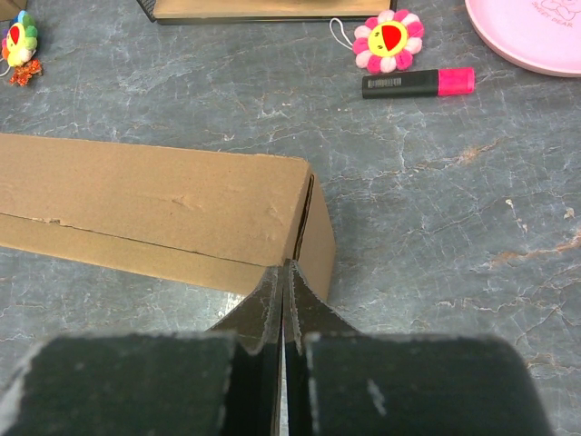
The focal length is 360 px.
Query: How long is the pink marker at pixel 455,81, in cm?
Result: 10.5cm
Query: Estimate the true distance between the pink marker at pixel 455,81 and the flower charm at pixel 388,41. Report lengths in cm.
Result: 8.0cm
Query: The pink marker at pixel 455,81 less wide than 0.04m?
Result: yes
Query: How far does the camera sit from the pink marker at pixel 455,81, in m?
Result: 0.337m
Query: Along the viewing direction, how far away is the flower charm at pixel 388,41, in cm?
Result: 35.9cm
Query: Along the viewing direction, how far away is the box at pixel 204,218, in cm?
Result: 16.7cm
